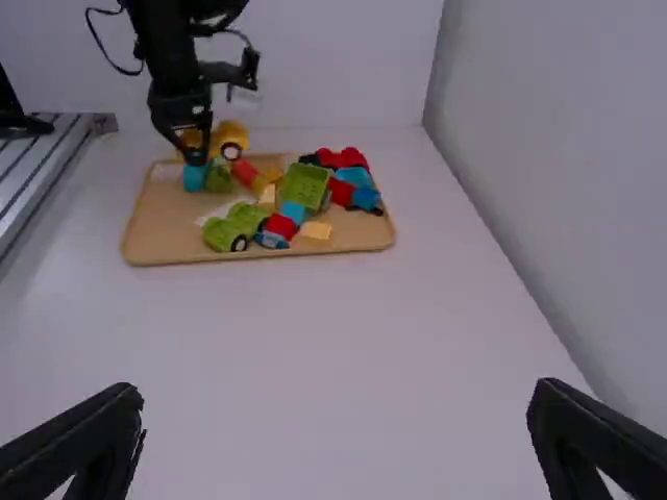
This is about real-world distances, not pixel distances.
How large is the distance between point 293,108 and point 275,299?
1.558ft

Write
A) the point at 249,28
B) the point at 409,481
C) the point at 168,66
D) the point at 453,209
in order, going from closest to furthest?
the point at 409,481
the point at 168,66
the point at 453,209
the point at 249,28

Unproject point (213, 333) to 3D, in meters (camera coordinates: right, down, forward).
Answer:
(-0.137, 0.089, 0.460)

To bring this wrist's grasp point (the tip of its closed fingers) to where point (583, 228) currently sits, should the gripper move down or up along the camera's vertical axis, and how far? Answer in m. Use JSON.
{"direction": "up", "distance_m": 0.065}

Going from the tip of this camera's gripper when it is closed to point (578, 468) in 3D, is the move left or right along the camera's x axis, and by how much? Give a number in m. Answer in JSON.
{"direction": "right", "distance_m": 0.049}

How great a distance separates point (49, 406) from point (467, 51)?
0.771 m

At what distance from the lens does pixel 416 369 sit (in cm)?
44.1

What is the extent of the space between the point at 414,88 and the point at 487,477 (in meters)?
0.713

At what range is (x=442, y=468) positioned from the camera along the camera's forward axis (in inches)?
14.41

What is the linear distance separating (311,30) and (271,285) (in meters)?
0.492

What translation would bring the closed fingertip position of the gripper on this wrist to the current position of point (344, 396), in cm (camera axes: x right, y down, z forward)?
(0.9, 10.8, 31.8)

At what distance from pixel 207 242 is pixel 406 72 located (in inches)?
20.84

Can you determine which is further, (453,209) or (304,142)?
(304,142)

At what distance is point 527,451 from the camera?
0.382m

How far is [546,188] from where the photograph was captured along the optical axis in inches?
20.63

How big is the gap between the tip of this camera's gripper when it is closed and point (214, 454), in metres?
0.325

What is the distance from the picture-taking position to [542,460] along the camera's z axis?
9.1 centimetres

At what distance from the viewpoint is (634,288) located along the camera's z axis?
40.5 centimetres

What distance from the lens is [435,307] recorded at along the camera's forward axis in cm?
50.7

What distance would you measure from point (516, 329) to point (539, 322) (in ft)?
0.116

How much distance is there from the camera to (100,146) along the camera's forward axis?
75.5 cm

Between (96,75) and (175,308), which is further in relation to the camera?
(96,75)

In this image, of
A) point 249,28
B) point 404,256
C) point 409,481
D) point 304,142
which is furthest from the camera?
point 304,142

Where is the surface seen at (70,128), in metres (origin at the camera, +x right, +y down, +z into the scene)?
(-0.475, -0.227, 0.727)

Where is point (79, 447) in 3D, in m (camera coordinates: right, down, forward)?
(-0.046, 0.035, 0.074)

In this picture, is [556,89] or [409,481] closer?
[409,481]

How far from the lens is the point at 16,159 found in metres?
0.645
